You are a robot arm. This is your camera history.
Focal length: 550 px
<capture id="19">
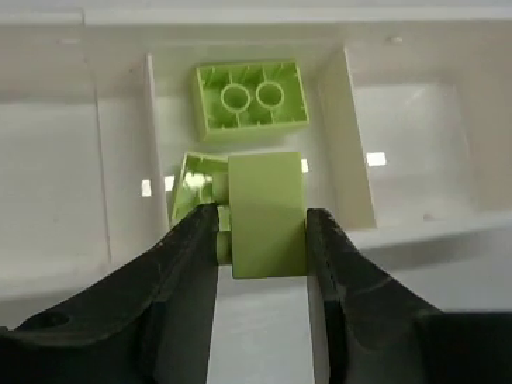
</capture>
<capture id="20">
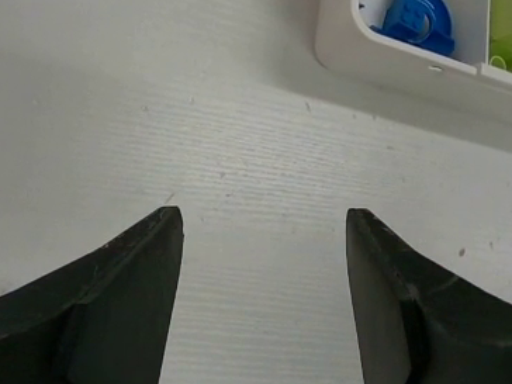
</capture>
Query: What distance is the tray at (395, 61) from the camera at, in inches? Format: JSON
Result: {"result_in": 10.7}
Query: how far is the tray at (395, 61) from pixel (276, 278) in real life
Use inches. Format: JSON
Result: {"result_in": 5.0}
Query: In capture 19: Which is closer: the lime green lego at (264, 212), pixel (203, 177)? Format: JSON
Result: {"result": "lime green lego at (264, 212)"}
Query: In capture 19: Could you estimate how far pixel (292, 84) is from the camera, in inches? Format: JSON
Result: {"result_in": 9.8}
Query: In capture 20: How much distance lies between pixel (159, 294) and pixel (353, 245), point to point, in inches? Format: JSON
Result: {"result_in": 1.9}
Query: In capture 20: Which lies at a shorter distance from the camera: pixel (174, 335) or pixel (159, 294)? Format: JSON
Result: {"result": "pixel (159, 294)"}
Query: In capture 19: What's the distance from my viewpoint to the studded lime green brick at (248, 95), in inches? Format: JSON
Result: {"result_in": 9.5}
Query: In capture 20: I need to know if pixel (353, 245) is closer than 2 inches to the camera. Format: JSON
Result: {"result": false}
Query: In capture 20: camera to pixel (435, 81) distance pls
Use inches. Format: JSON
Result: {"result_in": 11.5}
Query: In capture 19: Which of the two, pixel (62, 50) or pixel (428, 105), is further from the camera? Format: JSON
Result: {"result": "pixel (428, 105)"}
